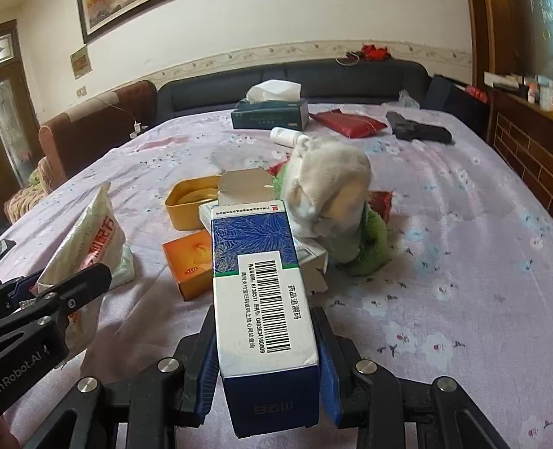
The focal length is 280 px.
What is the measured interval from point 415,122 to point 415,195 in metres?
0.274

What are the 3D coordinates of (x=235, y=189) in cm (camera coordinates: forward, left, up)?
(15.6, 2.4, 2.0)

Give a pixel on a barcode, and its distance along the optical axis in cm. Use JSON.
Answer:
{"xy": [262, 290], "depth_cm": 10.1}

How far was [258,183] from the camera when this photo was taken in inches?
6.25

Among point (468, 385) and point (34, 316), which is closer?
point (34, 316)

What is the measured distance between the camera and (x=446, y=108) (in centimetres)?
104.8

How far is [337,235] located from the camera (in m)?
0.176

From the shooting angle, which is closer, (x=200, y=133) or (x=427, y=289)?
(x=427, y=289)

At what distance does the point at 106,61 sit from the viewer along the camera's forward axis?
1.846m

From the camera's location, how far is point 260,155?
42.6cm

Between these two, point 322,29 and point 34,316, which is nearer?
point 34,316

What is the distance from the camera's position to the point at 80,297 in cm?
11.9

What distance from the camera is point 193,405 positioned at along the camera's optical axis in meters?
0.062

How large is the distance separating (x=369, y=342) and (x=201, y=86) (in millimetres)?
1860

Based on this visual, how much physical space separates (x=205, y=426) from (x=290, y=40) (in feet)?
6.332

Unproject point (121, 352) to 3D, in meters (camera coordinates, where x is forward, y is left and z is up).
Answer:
(0.158, 0.111, -0.090)

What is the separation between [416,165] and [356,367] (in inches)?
13.76

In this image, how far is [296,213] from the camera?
0.545 feet
